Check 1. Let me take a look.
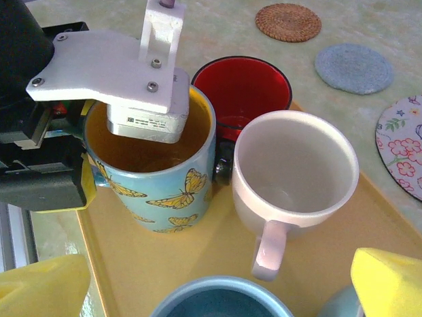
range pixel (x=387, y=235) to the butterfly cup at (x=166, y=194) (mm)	214
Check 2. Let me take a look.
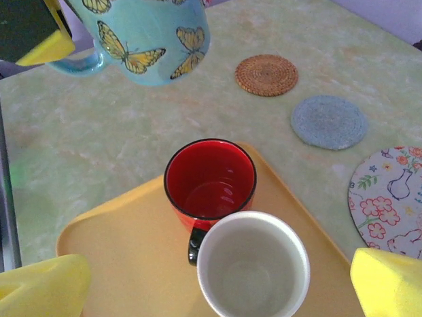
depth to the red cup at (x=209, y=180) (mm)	327
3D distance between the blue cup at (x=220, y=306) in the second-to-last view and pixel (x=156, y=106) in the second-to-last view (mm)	128
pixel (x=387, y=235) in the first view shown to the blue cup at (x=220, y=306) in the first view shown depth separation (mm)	79
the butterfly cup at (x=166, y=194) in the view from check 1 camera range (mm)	172
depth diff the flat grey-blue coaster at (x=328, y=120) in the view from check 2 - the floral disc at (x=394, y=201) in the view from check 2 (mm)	74
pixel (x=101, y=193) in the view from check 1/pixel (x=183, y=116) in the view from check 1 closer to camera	pixel (x=183, y=116) in the view from check 1
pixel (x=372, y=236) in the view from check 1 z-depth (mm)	244
